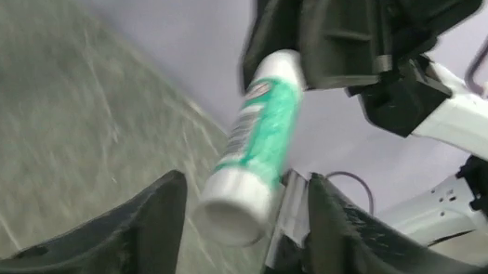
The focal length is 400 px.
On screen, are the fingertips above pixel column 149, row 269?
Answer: Yes.
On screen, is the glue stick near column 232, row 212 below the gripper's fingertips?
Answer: Yes.
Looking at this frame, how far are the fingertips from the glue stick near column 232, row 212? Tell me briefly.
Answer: The fingertips are 4.7 cm from the glue stick.
